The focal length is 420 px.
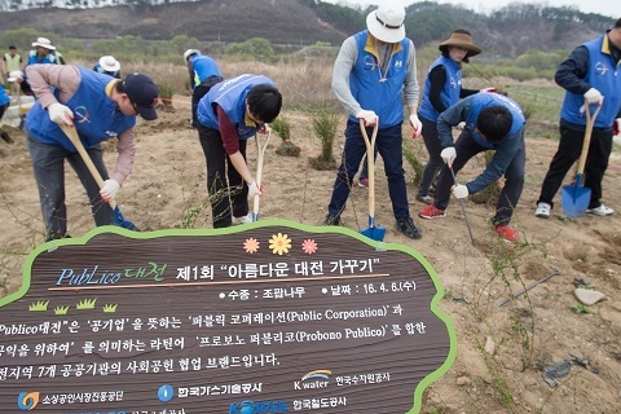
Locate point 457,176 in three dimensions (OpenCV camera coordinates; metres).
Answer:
(1.83, -0.38, 5.30)

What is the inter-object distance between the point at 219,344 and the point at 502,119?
276 centimetres

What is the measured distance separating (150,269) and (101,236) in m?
0.20

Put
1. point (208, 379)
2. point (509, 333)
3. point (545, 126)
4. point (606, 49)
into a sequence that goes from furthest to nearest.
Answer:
point (545, 126) > point (606, 49) > point (509, 333) > point (208, 379)

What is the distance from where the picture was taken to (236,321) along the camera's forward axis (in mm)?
1207

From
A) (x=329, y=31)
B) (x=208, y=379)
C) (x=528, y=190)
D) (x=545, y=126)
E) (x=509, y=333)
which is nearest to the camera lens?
(x=208, y=379)

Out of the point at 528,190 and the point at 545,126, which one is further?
the point at 545,126

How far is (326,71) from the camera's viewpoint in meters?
13.4

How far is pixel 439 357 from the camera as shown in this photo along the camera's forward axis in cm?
122

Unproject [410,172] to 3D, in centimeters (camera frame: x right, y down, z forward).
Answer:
(128, -43, 541)

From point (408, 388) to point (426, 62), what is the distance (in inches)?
658

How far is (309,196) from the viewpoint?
4426mm

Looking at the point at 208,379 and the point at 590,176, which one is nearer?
the point at 208,379

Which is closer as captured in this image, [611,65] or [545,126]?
[611,65]

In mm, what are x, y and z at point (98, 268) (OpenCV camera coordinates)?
(-649, 189, 1254)

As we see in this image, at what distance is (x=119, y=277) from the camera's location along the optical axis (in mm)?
1247

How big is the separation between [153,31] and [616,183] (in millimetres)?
62252

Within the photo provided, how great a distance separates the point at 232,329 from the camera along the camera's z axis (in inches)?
47.0

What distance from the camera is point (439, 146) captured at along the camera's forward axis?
408 cm

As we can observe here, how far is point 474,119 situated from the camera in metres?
3.50

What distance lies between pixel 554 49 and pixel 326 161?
5279 cm

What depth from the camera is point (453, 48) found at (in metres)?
3.84

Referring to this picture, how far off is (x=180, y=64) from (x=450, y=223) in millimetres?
19985
